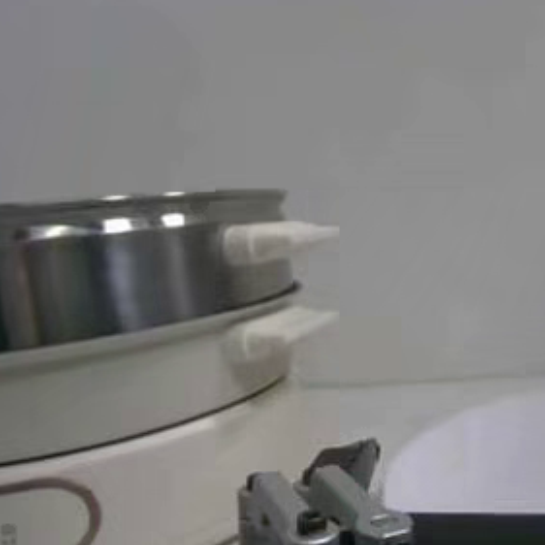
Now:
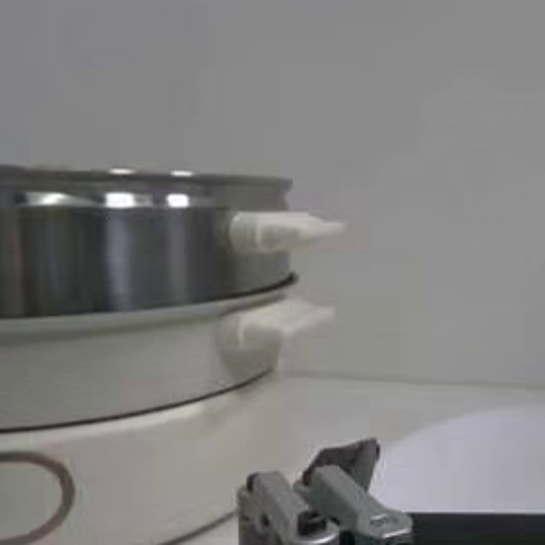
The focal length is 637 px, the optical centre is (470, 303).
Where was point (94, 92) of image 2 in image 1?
[95, 138]
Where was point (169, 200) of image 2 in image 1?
[165, 221]
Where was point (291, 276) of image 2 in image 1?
[295, 284]
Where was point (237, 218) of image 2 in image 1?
[229, 231]
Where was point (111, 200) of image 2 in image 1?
[109, 226]
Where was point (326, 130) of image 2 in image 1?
[320, 147]
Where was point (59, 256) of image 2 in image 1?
[62, 286]
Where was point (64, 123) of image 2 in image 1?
[71, 171]
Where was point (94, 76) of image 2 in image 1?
[93, 123]
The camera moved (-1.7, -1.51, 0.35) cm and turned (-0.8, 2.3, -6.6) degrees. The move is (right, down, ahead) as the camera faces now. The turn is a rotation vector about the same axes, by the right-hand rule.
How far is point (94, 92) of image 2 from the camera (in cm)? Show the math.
Same point in image 1: (95, 138)
Lens distortion: small
With the camera's turn undone = (95, 138) rotated by (0.8, -2.3, 6.6) degrees = (81, 80)
Shift in x = 81 - 94 = -13 px
Pixels from centre = 81 - 470 = -389 px
Depth = (focal length × move right - pixels from centre × move ahead) / shift = (637 × (-1.7) - (-389) × 0.35) / (-13) = (-1082.9 - (-136.15)) / (-13) = -946.75 / (-13) = 72.8 cm
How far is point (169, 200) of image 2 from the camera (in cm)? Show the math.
Same point in image 1: (165, 221)
Lens distortion: small
With the camera's turn undone = (165, 221) rotated by (0.8, -2.3, 6.6) degrees = (145, 173)
Shift in y = 173 - 200 = -27 px
Pixels from centre = 173 - 303 = -130 px
Depth = (focal length × move down - pixels from centre × move ahead) / shift = (637 × (-1.51) - (-130) × 0.35) / (-27) = (-961.87 - (-45.5)) / (-27) = -916.37 / (-27) = 33.9 cm
